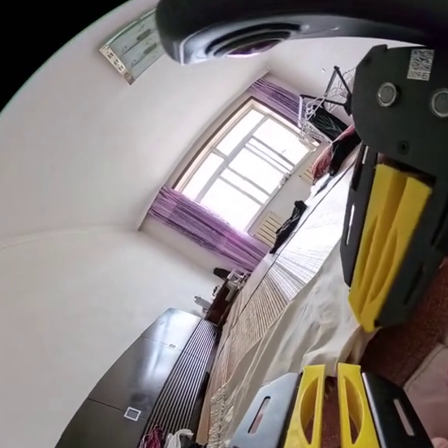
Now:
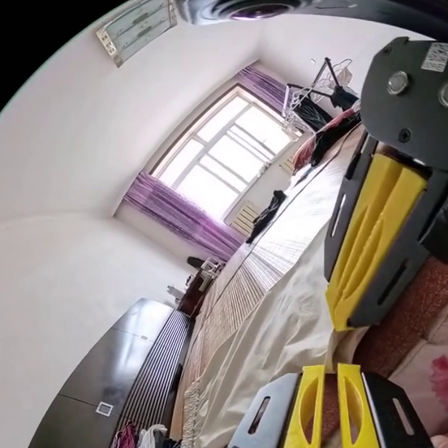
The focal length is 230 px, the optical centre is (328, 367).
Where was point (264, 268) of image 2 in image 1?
[287, 277]
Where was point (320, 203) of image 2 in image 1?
[340, 212]
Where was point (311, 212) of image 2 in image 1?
[331, 221]
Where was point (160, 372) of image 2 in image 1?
[187, 379]
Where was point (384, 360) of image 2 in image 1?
[401, 366]
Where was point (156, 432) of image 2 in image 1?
[182, 436]
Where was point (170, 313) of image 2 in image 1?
[198, 322]
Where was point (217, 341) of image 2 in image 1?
[243, 349]
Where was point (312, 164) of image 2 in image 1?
[331, 173]
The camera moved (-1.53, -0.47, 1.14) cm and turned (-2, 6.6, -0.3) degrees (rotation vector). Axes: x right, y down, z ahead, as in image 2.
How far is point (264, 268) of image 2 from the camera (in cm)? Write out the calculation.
Same point in image 1: (287, 277)
Lens distortion: too large to triangulate
Depth by eye ≈ 140.9 cm
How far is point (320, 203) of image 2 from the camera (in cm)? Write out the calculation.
Same point in image 1: (340, 212)
Lens distortion: too large to triangulate
Depth by eye ≈ 118.0 cm
